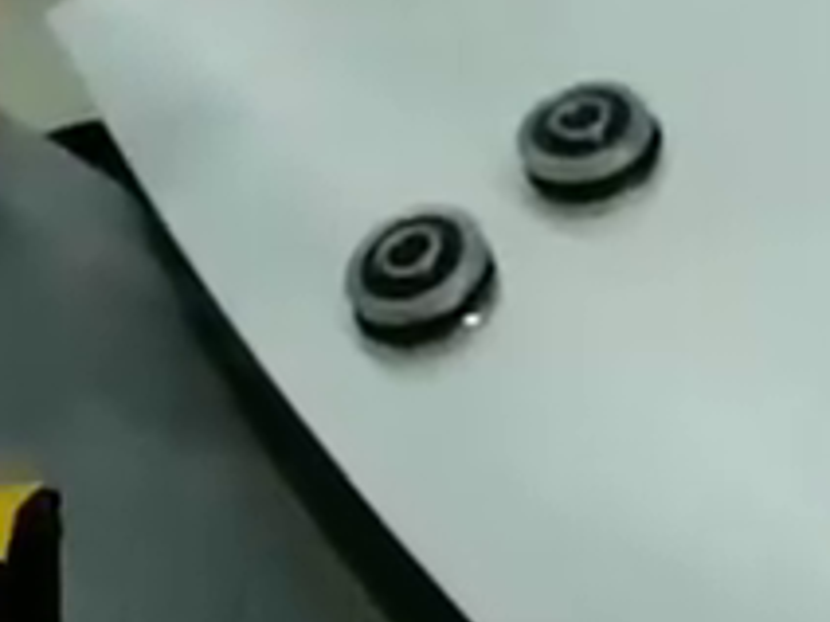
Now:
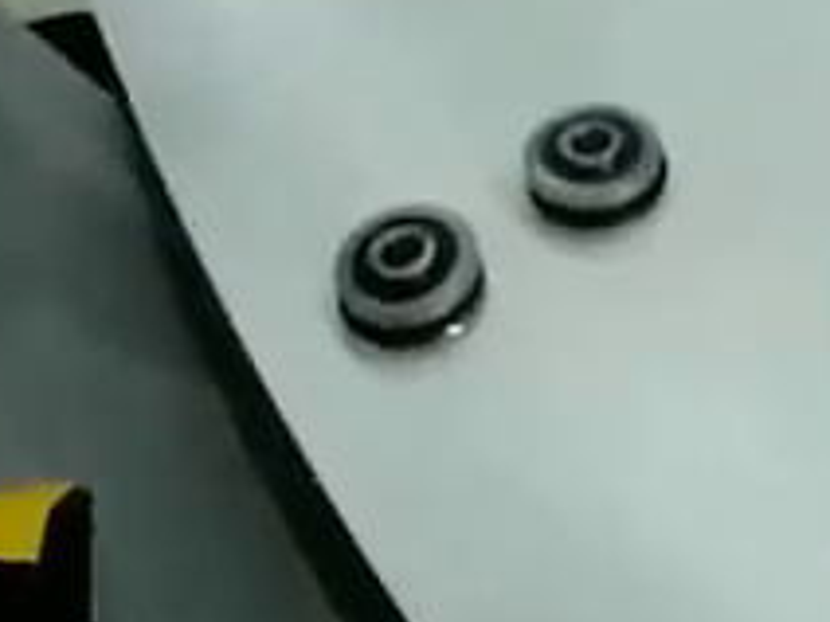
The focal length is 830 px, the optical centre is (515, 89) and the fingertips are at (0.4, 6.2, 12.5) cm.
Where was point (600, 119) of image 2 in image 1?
[587, 95]
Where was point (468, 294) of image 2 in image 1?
[478, 283]
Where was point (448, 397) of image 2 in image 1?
[468, 389]
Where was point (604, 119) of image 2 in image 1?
[591, 94]
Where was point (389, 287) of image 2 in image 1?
[399, 286]
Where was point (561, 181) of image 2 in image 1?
[556, 159]
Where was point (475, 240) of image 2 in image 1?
[479, 229]
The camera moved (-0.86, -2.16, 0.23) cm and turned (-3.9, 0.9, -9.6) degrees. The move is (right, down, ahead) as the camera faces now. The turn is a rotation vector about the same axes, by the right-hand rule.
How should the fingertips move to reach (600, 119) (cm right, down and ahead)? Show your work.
Match in image 1: (587, 95)
Lens distortion: small
Without the rotation = (587, 95) rotated by (3.9, -0.9, 9.6) degrees = (577, 50)
Shift in y = 50 - 119 = -69 px
Pixels from centre = 50 - 89 = -39 px
Depth = (focal length × move down - pixels from centre × move ahead) / shift = (830 × (-2.16) - (-39) × 0.23) / (-69) = (-1792.8 - (-8.97)) / (-69) = -1783.83 / (-69) = 25.9 cm
Right of the camera = (x - centre x) × depth / focal length = (600 - 515) × 25.9 / 830 = 2.7 cm
Down from the camera = (y - centre y) × depth / focal length = (119 - 89) × 25.9 / 830 = 0.9 cm
Offset = (right, down, depth) - fingertips = (2.7, 0.9, 25.9) - (0.4, 6.2, 12.5) = (2.3, -5.3, 13.4) cm
Between the fingers? no
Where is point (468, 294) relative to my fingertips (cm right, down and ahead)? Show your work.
Match in image 1: (478, 283)
Lens distortion: small
Without the rotation = (478, 283) rotated by (3.9, -0.9, 9.6) degrees = (439, 215)
Shift in y = 215 - 294 = -79 px
Pixels from centre = 215 - 89 = 126 px
Depth = (focal length × move down - pixels from centre × move ahead) / shift = (830 × (-2.16) - 126 × 0.23) / (-79) = (-1792.8 - 28.98) / (-79) = -1821.78 / (-79) = 23.1 cm
Right of the camera = (x - centre x) × depth / focal length = (468 - 515) × 23.1 / 830 = -1.3 cm
Down from the camera = (y - centre y) × depth / focal length = (294 - 89) × 23.1 / 830 = 5.7 cm
Offset = (right, down, depth) - fingertips = (-1.3, 5.7, 23.1) - (0.4, 6.2, 12.5) = (-1.7, -0.5, 10.6) cm
Between the fingers? no
